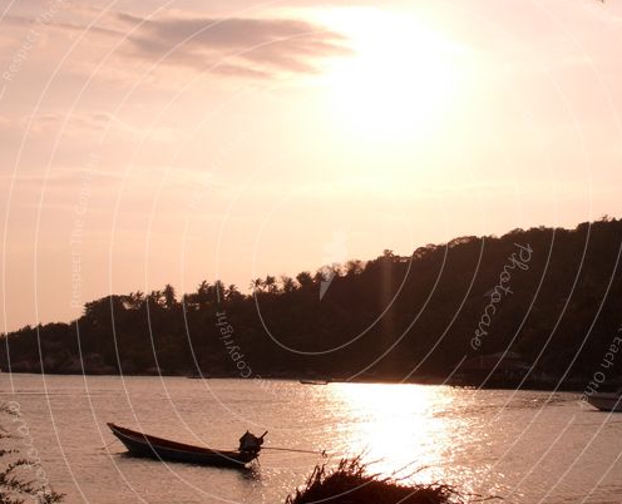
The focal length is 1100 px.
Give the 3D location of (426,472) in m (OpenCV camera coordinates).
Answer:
(6.77, 12.84, 63.84)

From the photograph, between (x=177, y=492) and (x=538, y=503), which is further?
(x=177, y=492)

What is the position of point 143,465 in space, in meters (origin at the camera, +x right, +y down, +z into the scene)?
(-10.67, 13.62, 70.03)

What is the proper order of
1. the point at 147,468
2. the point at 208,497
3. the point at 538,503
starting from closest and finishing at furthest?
the point at 538,503 → the point at 208,497 → the point at 147,468

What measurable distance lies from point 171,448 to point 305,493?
210 feet

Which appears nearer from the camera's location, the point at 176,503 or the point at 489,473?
the point at 176,503

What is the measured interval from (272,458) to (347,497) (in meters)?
71.1

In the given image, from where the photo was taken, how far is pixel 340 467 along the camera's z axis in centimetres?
859

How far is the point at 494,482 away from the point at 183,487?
16757 millimetres

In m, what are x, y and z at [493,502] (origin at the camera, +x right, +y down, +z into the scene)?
(8.16, 11.19, 48.80)

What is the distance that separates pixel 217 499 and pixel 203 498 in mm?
1248

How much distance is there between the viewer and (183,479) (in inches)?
2511

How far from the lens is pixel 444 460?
2801 inches

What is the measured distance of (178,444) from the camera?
71.0m

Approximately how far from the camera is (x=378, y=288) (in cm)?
7226

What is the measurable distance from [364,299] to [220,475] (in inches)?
662

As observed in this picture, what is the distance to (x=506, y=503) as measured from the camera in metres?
46.3

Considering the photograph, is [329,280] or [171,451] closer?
[329,280]

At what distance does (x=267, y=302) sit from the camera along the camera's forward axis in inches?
2672

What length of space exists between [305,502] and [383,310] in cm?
6407

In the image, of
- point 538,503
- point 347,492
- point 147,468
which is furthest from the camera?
point 147,468

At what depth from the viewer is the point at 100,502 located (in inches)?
2067

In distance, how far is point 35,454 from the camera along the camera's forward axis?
72124 millimetres
